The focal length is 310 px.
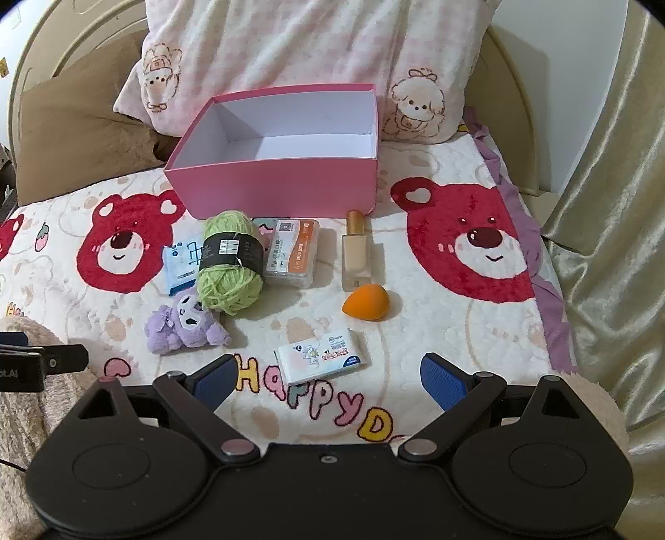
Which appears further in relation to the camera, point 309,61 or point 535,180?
point 535,180

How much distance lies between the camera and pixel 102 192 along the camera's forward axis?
51.5 centimetres

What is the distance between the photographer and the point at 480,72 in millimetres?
487

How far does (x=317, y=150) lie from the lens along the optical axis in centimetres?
49.9

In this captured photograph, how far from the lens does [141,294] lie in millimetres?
390

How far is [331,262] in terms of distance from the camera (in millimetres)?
396

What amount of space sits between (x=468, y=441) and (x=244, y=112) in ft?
1.882

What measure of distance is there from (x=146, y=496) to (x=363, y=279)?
33.3 centimetres

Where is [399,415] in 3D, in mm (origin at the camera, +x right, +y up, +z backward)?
(72, -130, -290)

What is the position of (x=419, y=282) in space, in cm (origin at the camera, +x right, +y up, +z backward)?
(11.0, 0.7, -36.6)

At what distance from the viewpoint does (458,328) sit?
0.332 meters

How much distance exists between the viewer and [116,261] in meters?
0.424

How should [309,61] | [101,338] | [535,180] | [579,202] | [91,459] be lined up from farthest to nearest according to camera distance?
[535,180]
[579,202]
[309,61]
[101,338]
[91,459]

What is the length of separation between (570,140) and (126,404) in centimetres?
103.8

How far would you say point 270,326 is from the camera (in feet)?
1.163

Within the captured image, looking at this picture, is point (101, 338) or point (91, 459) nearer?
point (91, 459)

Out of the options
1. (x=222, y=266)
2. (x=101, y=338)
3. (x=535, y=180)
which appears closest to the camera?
(x=222, y=266)

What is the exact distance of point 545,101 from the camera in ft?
1.792

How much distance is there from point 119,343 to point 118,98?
478mm

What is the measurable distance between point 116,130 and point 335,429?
2.211ft

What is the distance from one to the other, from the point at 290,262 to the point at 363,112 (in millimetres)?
304

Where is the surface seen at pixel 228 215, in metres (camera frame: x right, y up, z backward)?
(-0.121, 0.088, -0.354)

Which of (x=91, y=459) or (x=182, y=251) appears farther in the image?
(x=182, y=251)
